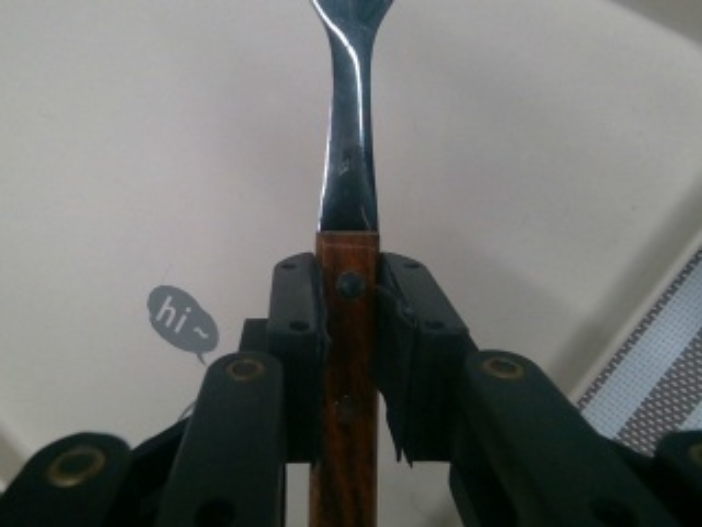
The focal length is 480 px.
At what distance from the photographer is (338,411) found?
89mm

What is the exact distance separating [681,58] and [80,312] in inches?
8.82

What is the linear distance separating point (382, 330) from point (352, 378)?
11 millimetres

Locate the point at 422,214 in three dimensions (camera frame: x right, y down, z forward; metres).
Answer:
(0.024, -0.017, 0.164)

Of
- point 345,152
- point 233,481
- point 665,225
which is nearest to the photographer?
point 233,481

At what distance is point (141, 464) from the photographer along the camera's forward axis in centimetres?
5.9

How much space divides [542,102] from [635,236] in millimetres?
51

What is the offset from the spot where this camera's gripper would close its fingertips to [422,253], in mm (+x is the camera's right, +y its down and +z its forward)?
(25, -10, 50)

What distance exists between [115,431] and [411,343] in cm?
14.3

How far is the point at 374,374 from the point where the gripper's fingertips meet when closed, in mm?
28

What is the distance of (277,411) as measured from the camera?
0.196ft

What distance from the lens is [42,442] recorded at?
0.561 ft

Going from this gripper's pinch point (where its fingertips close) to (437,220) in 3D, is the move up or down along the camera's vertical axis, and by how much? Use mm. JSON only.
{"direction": "up", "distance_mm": 21}

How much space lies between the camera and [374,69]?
0.17 meters

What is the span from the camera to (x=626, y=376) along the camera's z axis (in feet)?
0.51

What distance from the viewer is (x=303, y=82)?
0.574 ft

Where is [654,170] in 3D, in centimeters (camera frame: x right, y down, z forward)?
(9.3, -2.9, 15.5)

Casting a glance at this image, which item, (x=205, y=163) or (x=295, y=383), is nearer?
(x=295, y=383)

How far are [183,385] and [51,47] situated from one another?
15.4 cm

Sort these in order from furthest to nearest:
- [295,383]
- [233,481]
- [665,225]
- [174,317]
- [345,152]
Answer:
1. [174,317]
2. [665,225]
3. [345,152]
4. [295,383]
5. [233,481]

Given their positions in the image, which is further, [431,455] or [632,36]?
[632,36]

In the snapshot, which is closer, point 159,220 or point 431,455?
point 431,455

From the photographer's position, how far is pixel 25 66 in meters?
0.19

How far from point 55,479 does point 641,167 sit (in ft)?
0.56

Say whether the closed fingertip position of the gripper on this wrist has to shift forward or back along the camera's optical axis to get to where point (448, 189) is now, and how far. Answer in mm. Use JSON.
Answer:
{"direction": "forward", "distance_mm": 51}

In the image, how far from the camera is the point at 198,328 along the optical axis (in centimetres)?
17.0

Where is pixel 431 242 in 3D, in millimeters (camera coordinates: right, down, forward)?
(26, -7, 163)
